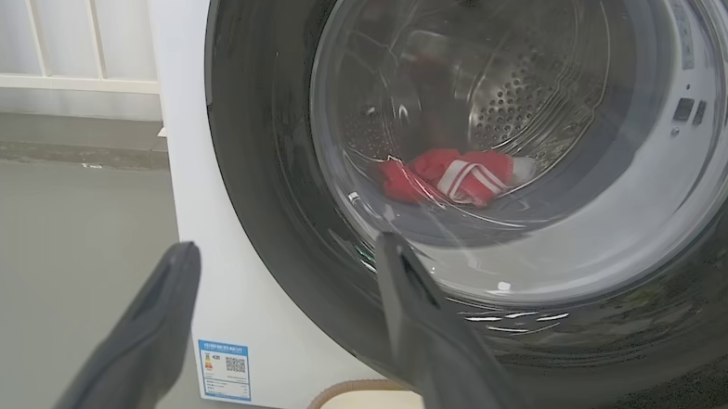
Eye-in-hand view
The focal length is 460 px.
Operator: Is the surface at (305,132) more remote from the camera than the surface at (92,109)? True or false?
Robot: false
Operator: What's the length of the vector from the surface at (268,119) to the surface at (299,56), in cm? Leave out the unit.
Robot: 5.9
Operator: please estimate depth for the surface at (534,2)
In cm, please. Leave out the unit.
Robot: 39.4
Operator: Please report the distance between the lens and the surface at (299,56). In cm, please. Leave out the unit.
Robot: 37.0
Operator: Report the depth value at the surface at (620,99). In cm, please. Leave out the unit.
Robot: 41.9
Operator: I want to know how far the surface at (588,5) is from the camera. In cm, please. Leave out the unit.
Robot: 38.9
